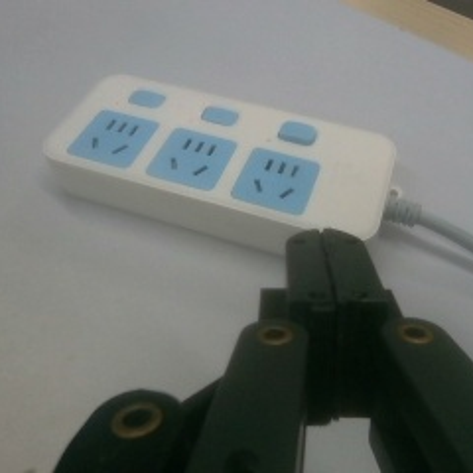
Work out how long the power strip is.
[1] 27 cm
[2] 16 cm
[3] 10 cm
2

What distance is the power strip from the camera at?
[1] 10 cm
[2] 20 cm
2

